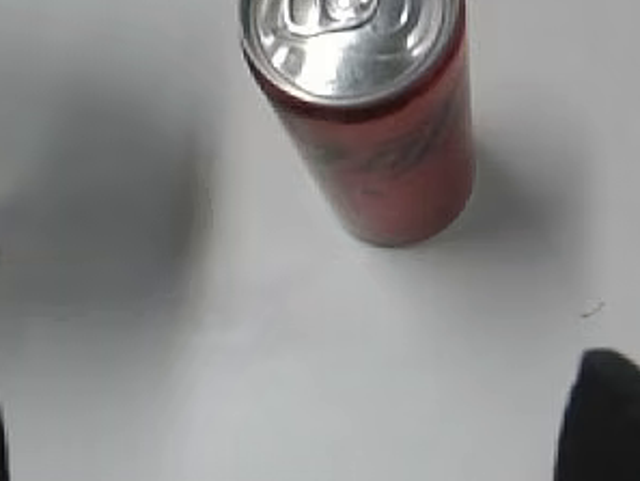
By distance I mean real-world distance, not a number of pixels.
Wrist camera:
Q: Give an estimate of the distance between the spot at pixel 164,391 and the spot at pixel 93,61.
A: 13.6 cm
Q: Next, the distance between the spot at pixel 253,203 and the spot at pixel 539,83.
A: 11.4 cm
Q: Range to the spot at pixel 164,391?
A: 38.3 cm
Q: Find the depth of the spot at pixel 434,72.
A: 24.6 cm
Q: Distance from camera to the spot at pixel 93,61: does it exceed 60 cm? (Y/N)
A: N
